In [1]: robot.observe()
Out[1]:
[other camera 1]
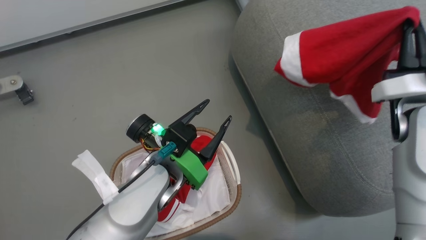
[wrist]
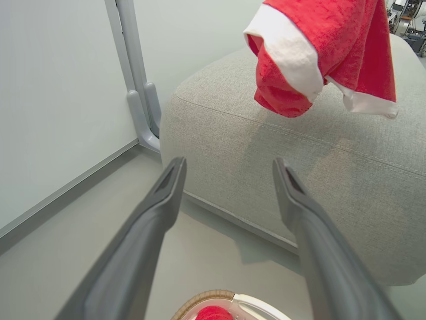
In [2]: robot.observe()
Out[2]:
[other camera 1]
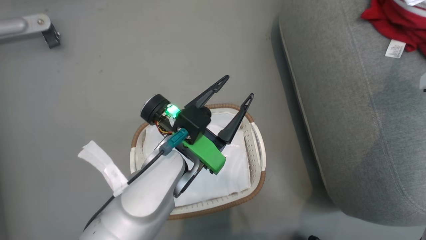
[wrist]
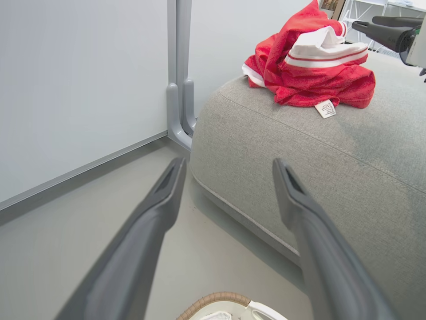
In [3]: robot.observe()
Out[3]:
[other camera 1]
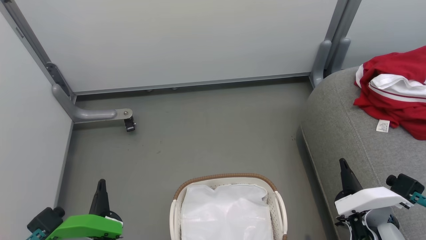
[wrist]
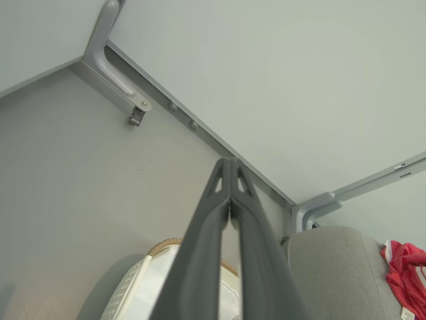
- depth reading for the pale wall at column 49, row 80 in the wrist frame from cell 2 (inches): 15.6
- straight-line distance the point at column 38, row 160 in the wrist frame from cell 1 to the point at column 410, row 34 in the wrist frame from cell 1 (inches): 108.0
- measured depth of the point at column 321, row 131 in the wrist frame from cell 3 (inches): 25.6
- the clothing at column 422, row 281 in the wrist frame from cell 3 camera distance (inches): 16.6
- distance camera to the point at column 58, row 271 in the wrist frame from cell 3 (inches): 14.9
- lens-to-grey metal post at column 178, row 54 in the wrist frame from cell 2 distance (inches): 23.3
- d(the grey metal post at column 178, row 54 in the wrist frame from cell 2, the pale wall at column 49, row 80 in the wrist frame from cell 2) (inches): 12.5
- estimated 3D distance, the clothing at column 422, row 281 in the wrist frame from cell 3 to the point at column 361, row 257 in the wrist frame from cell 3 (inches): 4.7
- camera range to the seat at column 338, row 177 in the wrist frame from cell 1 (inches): 11.5
